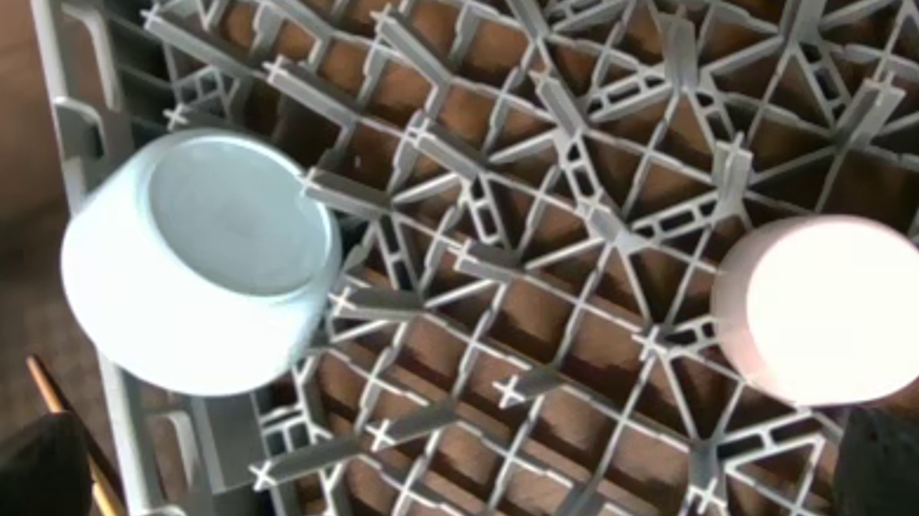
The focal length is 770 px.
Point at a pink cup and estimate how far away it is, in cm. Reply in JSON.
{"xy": [830, 307], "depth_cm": 23.7}
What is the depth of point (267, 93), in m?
0.425
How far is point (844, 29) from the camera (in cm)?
33.9
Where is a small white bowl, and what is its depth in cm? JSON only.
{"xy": [199, 258], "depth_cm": 28.8}
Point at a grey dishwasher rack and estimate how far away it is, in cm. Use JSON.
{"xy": [55, 12], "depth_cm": 37.0}
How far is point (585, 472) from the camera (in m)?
0.345
